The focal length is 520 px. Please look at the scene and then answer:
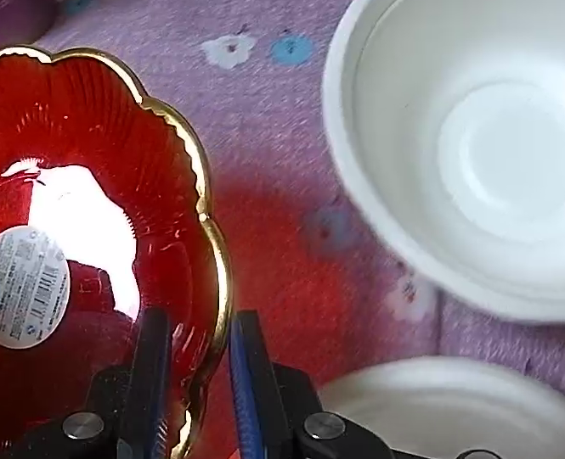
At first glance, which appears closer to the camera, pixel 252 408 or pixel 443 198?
pixel 252 408

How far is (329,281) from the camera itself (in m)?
0.203

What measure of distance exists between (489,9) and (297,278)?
0.137 m

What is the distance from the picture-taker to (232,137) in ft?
0.773

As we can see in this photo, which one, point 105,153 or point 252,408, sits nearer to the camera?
point 252,408

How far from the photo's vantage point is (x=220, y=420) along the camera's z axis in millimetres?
191

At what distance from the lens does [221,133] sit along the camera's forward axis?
0.780 feet

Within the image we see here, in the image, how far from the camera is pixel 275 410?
86 millimetres

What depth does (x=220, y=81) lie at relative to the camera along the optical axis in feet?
0.811

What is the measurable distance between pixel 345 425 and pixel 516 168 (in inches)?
6.08

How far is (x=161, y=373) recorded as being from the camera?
96 mm

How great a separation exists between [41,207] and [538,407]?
0.175 metres

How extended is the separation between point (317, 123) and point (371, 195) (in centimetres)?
8.2

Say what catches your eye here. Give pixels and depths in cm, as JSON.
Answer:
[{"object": "white foam bowl", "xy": [523, 129], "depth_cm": 20.2}, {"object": "white foam plate", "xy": [509, 420], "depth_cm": 13.4}]

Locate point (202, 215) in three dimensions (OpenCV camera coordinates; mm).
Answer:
(-21, -3, 134)

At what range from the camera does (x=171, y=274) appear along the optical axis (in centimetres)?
15.2

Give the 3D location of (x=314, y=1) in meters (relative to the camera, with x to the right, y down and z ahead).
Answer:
(0.020, -0.117, 0.252)

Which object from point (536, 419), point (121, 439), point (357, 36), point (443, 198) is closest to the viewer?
point (121, 439)
